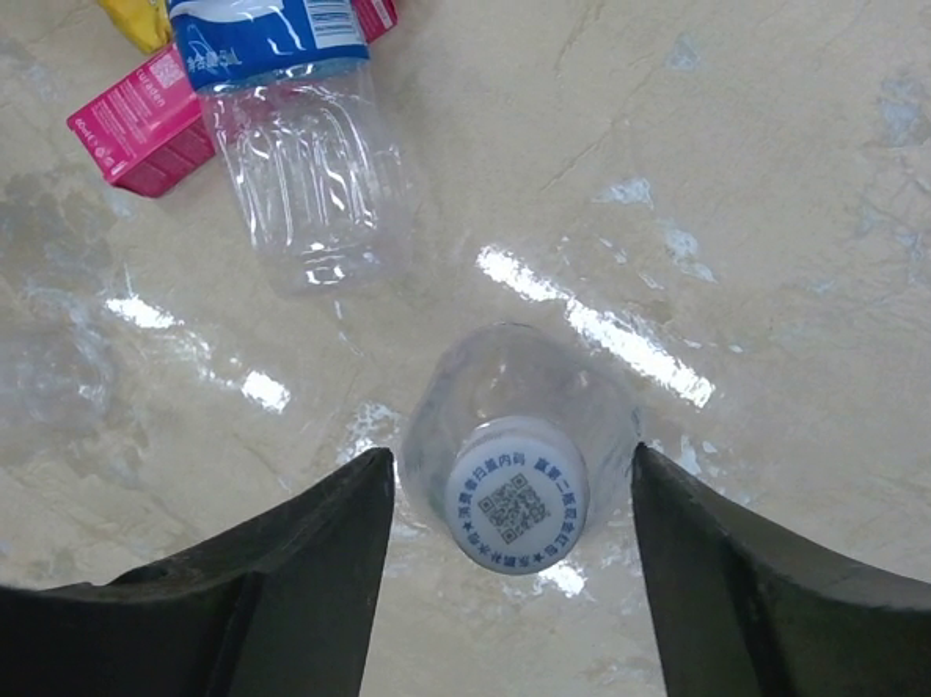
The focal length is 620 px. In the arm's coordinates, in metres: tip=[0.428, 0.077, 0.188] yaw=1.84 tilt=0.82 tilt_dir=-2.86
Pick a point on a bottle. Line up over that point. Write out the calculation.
Bottle: at (280, 79)
Spot straight below the gripper: (509, 460)
Gap right in the picture ≈ -0.097 m
Gap up in the picture ≈ 0.138 m
Picture right, in the arm's axes = (cos(yaw), sin(yaw)) = (cos(1.84), sin(1.84)) = (-0.266, 0.964)
Picture up, in the arm's axes = (-sin(yaw), cos(yaw)) = (-0.964, -0.266)
Move = gap right × picture right + gap up × picture up = -0.097 × (-0.266, 0.964) + 0.138 × (-0.964, -0.266) = (-0.107, -0.130) m
Goal = tip + move = (0.428, 0.077) + (-0.107, -0.130) = (0.321, -0.053) m
Distance to move = √((-0.107)² + (-0.130)²) = 0.168 m
Lined up before moving (within 0.02 m)? 0.168 ≥ 0.02, so no
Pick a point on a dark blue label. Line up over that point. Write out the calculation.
Dark blue label: at (231, 40)
Spot straight below the gripper: (509, 460)
Gap right in the picture ≈ -0.112 m
Gap up in the picture ≈ 0.149 m
Picture right, in the arm's axes = (cos(yaw), sin(yaw)) = (cos(1.84), sin(1.84)) = (-0.266, 0.964)
Picture up, in the arm's axes = (-sin(yaw), cos(yaw)) = (-0.964, -0.266)
Move = gap right × picture right + gap up × picture up = -0.112 × (-0.266, 0.964) + 0.149 × (-0.964, -0.266) = (-0.114, -0.148) m
Goal = tip + move = (0.428, 0.077) + (-0.114, -0.148) = (0.314, -0.071) m
Distance to move = √((-0.114)² + (-0.148)²) = 0.187 m
Lined up before moving (within 0.02 m)? 0.187 ≥ 0.02, so no
